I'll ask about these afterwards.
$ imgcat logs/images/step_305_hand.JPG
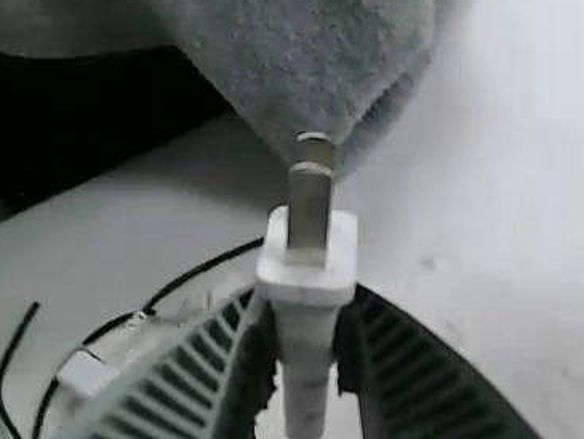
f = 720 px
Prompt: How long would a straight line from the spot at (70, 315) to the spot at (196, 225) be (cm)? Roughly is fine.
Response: about 10 cm

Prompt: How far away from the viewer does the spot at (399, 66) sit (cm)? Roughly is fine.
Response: about 44 cm

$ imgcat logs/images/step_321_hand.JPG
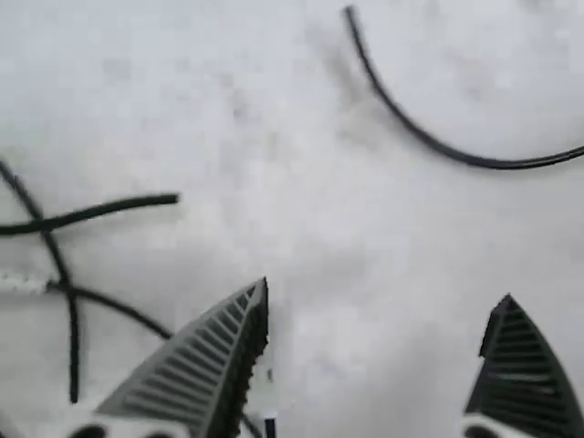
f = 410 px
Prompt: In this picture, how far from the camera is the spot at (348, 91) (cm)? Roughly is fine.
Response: about 15 cm

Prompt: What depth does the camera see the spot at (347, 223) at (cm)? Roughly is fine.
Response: about 17 cm

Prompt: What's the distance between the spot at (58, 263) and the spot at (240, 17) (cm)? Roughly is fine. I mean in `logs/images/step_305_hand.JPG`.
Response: about 25 cm

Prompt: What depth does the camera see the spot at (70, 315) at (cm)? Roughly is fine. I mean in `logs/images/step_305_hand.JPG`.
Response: about 51 cm

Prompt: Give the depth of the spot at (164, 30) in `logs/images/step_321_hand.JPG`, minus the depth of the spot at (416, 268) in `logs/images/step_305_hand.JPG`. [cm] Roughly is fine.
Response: -31 cm

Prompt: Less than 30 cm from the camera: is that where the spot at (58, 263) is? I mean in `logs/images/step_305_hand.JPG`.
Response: no

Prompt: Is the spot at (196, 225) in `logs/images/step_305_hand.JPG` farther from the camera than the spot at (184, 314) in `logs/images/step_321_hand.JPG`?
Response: yes

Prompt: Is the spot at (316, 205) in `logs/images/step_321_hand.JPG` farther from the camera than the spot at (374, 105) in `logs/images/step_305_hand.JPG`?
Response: no

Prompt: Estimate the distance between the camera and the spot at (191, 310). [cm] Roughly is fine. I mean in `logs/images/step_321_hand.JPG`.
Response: about 18 cm

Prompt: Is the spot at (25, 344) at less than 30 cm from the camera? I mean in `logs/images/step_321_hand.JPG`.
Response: yes

